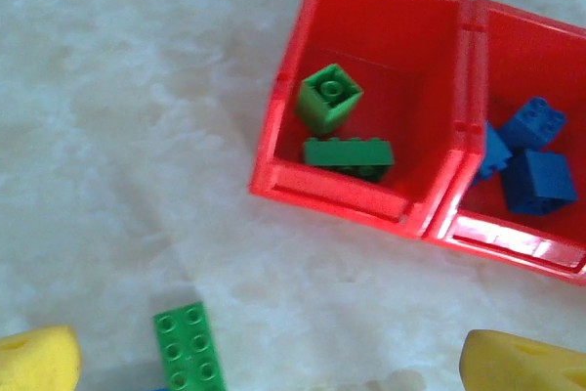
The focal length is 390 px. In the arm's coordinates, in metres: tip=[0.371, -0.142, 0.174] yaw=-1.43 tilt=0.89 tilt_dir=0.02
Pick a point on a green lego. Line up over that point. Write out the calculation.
Green lego: pixel (191, 368)
Where the gripper would land: (228, 369)
Gap right in the image ~ -0.022 m
Gap up in the image ~ 0.000 m
Image right, in the arm's axes = (cos(yaw), sin(yaw)) = (cos(-1.43), sin(-1.43)) = (0.140, -0.990)
Image up, in the arm's axes = (-sin(yaw), cos(yaw)) = (0.990, 0.140)
Move = gap right * image right + gap up * image up = -0.022 * (0.140, -0.990) + 0.000 * (0.990, 0.140) = (-0.003, 0.022) m
New position = tip + move = (0.371, -0.142) + (-0.003, 0.022) = (0.368, -0.120) m
Length of the move = sqrt((-0.003)**2 + 0.022**2) = 0.022 m
Lined up already (within 0.02 m)? 0.022 >= 0.02, so no
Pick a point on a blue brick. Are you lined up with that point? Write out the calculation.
Blue brick: pixel (537, 123)
Where the gripper would land: (228, 369)
Gap right in the image ~ 0.224 m
Gap up in the image ~ 0.173 m
Image right, in the arm's axes = (cos(yaw), sin(yaw)) = (cos(-1.43), sin(-1.43)) = (0.140, -0.990)
Image up, in the arm's axes = (-sin(yaw), cos(yaw)) = (0.990, 0.140)
Move = gap right * image right + gap up * image up = 0.224 * (0.140, -0.990) + 0.173 * (0.990, 0.140) = (0.203, -0.198) m
New position = tip + move = (0.371, -0.142) + (0.203, -0.198) = (0.574, -0.340) m
Length of the move = sqrt(0.203**2 + (-0.198)**2) = 0.284 m
Lined up (within 0.02 m)? 0.284 >= 0.02, so no
